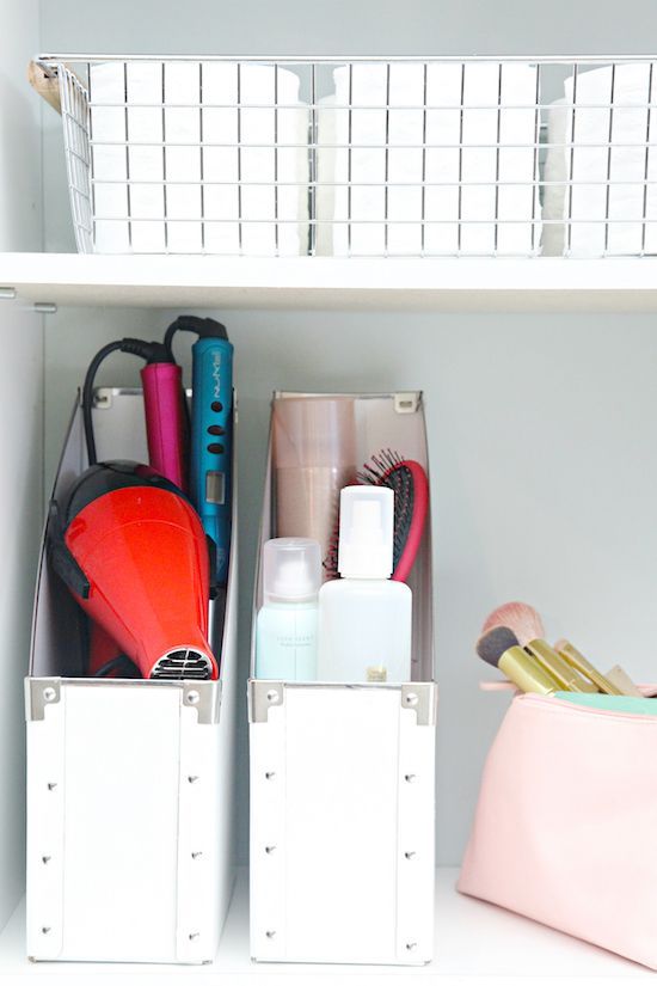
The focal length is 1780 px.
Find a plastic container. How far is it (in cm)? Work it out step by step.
Location: (126, 771)
Endpoints: (106, 389), (135, 957)
Size in pixels = √((135 − 106)² + (957 − 389)²) = 569 px
Real size ≈ 31.2 cm
Depth = focal length × real size / size in pixels = 1780 × 31.2 / 569 = 97.6 cm
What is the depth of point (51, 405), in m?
1.163
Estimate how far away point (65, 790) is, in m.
0.975
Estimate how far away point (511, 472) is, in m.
1.174
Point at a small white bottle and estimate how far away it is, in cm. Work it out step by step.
Location: (366, 595)
Endpoints: (363, 679), (368, 488)
Size in pixels = √((368 − 363)² + (679 − 488)²) = 191 px
Real size ≈ 10.6 cm
Depth = focal length × real size / size in pixels = 1780 × 10.6 / 191 = 98.8 cm
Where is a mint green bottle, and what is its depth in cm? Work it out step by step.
Location: (289, 611)
Endpoints: (284, 680), (293, 538)
Size in pixels = √((293 − 284)² + (680 − 538)²) = 142 px
Real size ≈ 8.0 cm
Depth = focal length × real size / size in pixels = 1780 × 8.0 / 142 = 100.3 cm
